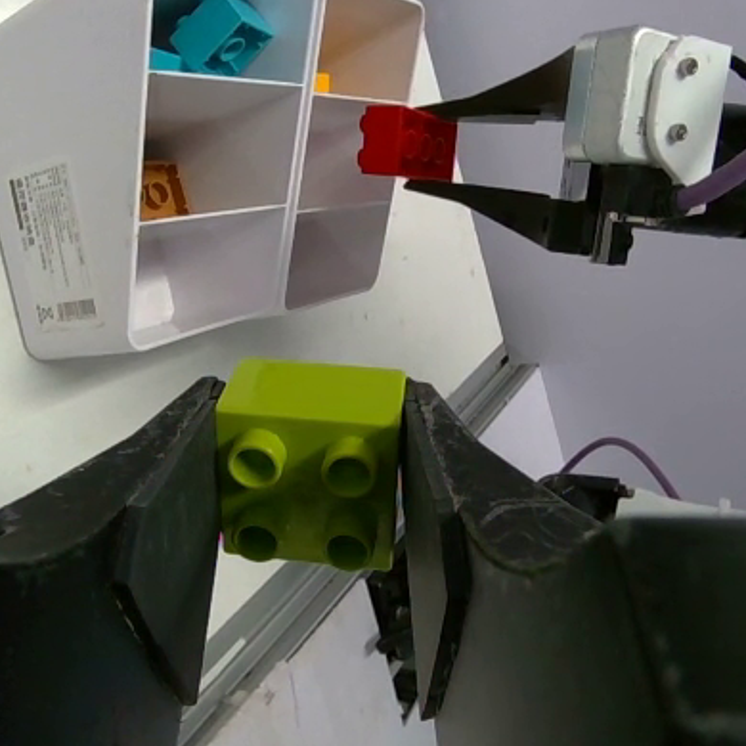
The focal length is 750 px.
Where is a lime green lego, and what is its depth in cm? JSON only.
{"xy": [307, 431], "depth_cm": 12.5}
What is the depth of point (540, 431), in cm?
80.9
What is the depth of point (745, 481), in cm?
75.7
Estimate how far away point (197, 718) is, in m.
0.392
